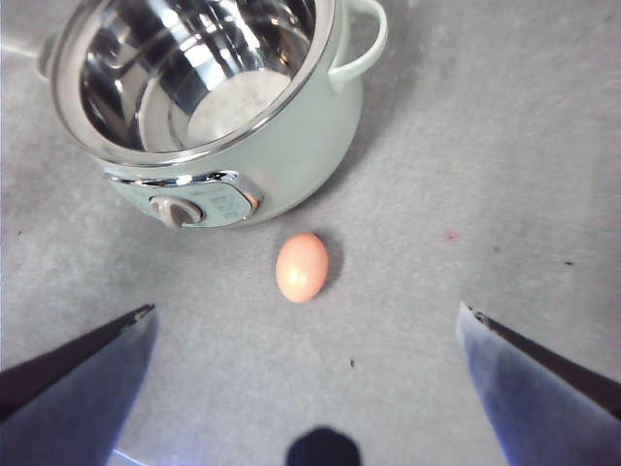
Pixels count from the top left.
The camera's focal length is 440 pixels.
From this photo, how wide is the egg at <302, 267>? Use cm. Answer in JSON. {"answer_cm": 4.3}
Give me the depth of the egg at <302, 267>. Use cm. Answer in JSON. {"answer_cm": 35.1}
